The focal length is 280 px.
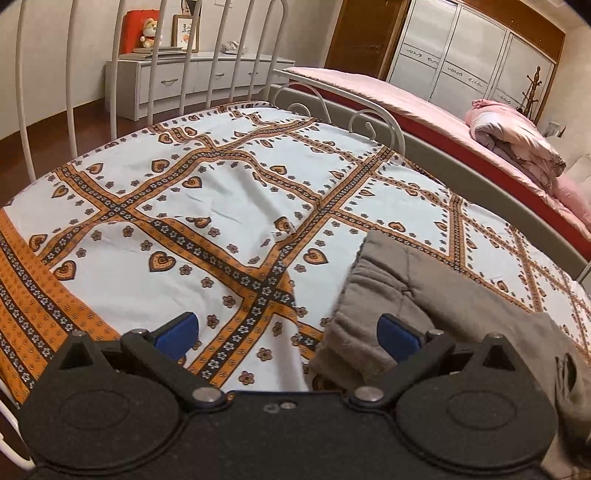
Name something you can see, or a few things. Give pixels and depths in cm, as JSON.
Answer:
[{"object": "grey-brown fleece pants", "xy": [406, 292], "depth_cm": 21.1}, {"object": "patterned bedsheet", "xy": [222, 207], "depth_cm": 30.9}, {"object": "wardrobe", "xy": [473, 63], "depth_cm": 232.4}, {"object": "white dresser", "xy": [192, 79], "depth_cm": 156.9}]

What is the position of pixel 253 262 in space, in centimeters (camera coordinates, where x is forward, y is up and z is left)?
(24.5, -1.0, 3.2)

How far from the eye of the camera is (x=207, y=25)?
1633mm

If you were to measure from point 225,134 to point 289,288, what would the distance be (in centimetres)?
35.3

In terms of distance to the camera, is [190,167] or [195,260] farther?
[190,167]

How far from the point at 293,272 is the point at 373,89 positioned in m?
1.394

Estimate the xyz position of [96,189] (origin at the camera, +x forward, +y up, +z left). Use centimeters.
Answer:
(28.0, 7.8, 24.3)

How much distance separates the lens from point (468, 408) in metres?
0.047

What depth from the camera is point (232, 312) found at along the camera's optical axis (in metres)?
0.223

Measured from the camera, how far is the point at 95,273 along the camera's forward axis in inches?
7.99

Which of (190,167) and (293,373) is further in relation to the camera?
(190,167)

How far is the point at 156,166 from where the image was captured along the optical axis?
0.335 meters

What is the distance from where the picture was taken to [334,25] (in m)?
3.224

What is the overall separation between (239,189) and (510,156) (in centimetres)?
136.4

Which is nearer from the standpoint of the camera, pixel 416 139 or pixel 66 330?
pixel 66 330

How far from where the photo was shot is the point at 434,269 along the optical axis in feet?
0.810

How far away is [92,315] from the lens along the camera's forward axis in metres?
0.175

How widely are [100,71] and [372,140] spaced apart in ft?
5.805
